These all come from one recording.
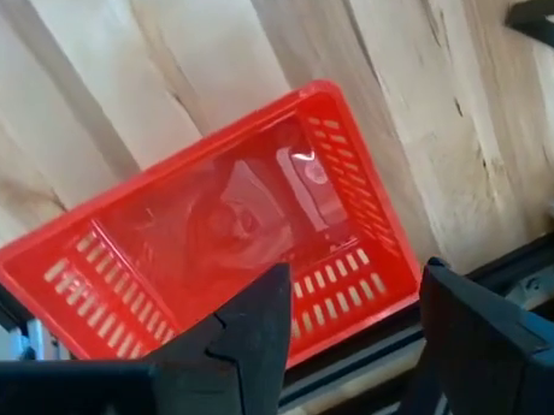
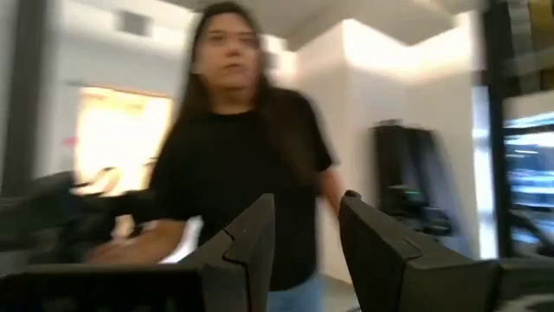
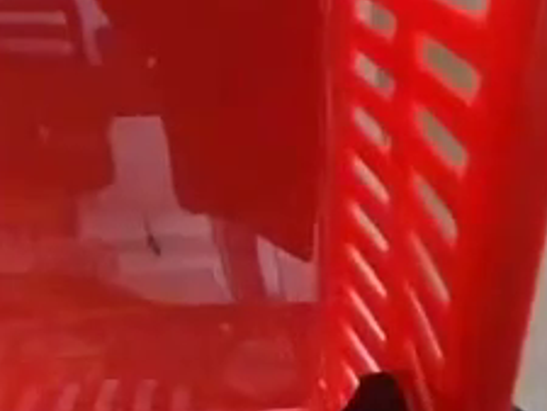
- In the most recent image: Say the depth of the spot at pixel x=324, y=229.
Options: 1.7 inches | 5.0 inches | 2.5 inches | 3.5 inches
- 5.0 inches
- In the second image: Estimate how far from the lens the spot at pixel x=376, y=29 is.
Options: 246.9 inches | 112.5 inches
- 112.5 inches
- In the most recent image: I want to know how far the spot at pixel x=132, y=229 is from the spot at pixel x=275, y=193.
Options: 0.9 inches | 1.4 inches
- 0.9 inches
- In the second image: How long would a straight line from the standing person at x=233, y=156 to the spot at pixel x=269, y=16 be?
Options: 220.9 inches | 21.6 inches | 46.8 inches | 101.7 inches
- 101.7 inches
